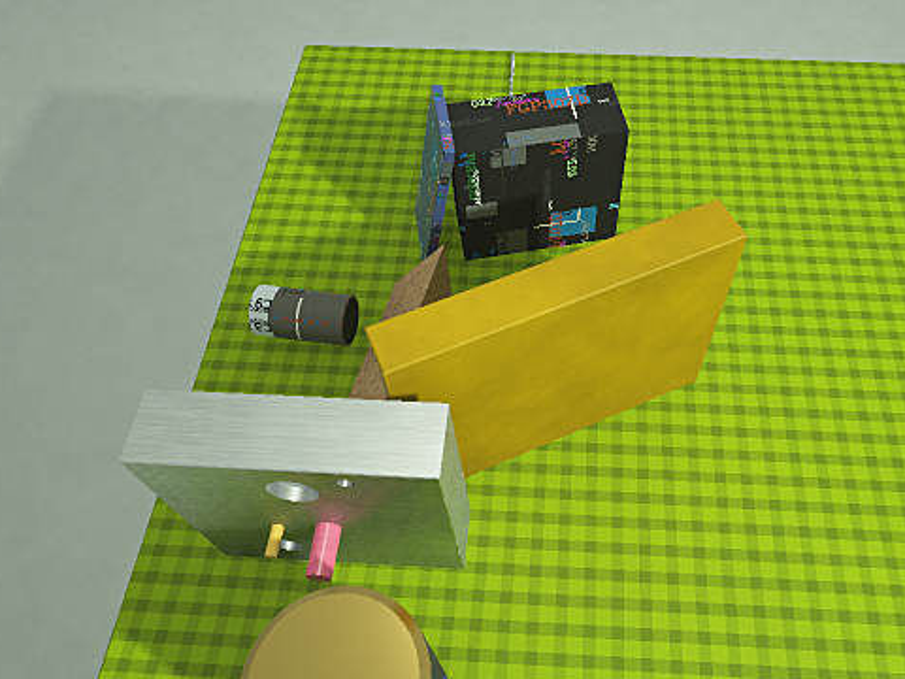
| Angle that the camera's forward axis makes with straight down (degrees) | 33 deg |
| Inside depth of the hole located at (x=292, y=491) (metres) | 0.006 m |
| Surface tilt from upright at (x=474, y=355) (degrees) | 0 deg |
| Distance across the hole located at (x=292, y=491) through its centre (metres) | 0.023 m |
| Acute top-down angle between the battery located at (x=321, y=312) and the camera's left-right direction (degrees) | 11 deg |
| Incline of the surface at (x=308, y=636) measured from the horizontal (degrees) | 0 deg |
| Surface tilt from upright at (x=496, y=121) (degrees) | 90 deg |
